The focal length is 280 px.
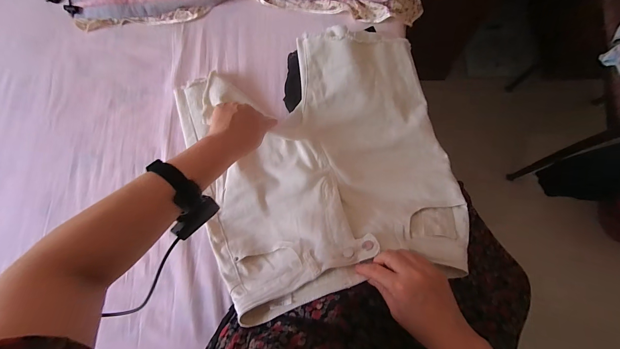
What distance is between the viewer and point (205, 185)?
0.394 m

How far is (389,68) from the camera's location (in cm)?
57.3

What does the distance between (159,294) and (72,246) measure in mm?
292

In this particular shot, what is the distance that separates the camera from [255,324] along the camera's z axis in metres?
0.403

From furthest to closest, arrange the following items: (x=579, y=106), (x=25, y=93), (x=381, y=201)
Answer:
(x=579, y=106) → (x=25, y=93) → (x=381, y=201)

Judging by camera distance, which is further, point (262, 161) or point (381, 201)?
point (262, 161)

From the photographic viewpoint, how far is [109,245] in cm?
29.8

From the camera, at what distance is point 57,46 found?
0.631m

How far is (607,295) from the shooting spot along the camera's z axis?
4.417 feet

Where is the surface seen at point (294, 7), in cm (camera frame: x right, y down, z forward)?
(-3.4, -37.6, 63.5)

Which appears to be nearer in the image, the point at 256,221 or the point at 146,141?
the point at 256,221

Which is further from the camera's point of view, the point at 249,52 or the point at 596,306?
the point at 596,306

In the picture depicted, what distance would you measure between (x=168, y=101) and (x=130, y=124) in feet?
0.306

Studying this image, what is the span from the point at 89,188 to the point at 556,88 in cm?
188.8

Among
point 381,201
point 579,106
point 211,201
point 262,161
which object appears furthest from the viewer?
point 579,106

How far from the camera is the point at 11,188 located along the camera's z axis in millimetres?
563

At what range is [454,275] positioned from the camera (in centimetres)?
43.0

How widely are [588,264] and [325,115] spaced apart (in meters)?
1.670

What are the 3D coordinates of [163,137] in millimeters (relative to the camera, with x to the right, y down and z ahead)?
(-303, -76, 581)

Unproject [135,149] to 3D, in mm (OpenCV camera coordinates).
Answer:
(-358, -52, 578)

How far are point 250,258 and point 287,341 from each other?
160 mm

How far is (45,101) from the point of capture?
60.8cm

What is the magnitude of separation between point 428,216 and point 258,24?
53.6cm
